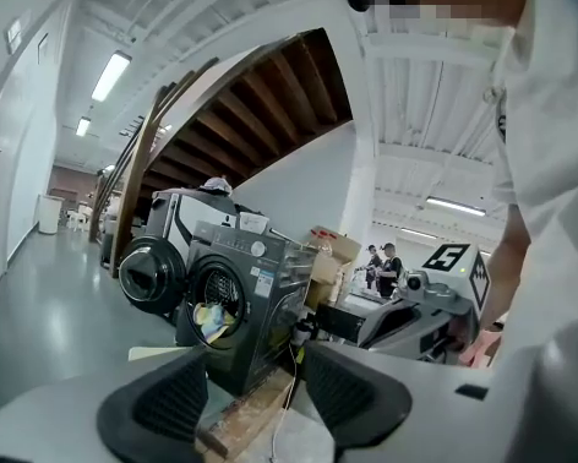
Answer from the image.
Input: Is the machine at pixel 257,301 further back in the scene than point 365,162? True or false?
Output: False
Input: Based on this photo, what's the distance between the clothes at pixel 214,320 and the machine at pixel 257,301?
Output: Best guess: 0.30m.
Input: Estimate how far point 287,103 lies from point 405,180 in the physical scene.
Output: Around 2.89m, point to point.
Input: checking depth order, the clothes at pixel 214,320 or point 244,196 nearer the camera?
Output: The closer one is the clothes at pixel 214,320.
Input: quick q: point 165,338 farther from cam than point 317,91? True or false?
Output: False
